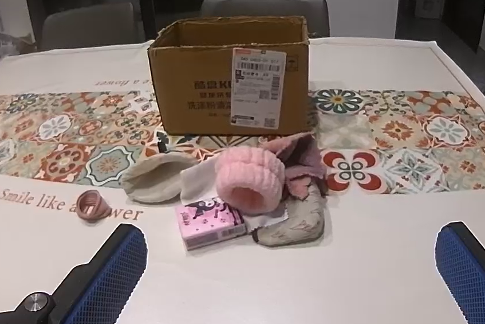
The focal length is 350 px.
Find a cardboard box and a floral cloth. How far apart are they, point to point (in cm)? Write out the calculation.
Cardboard box: pixel (194, 57), depth ~ 47.1 cm
Floral cloth: pixel (382, 139), depth ~ 53.7 cm
Offset across the image ~ 29.9 cm
Depth offset = 53.7 - 47.1 = 6.6 cm
Distance = sqrt(offset across the image**2 + depth offset**2) = sqrt(29.9**2 + 6.6**2) = 30.6 cm
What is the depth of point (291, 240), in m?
0.367
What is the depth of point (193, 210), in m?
0.379
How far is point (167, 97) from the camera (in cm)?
50.6
